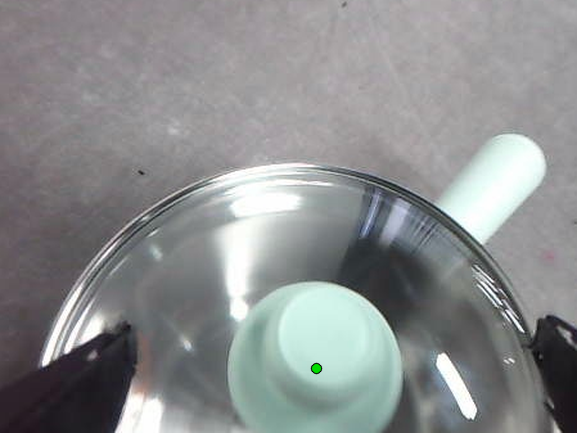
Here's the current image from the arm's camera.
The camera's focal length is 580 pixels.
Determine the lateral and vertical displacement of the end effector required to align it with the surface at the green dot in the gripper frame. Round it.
0.01 m to the left / 0.02 m down
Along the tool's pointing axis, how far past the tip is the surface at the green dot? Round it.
roughly 0.02 m
